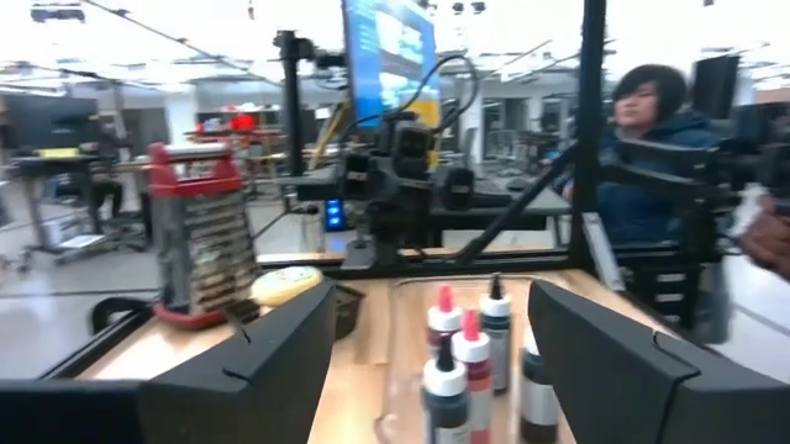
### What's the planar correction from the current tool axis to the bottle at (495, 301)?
3.3 inches to the right / 5.7 inches down

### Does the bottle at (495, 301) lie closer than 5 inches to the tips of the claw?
No

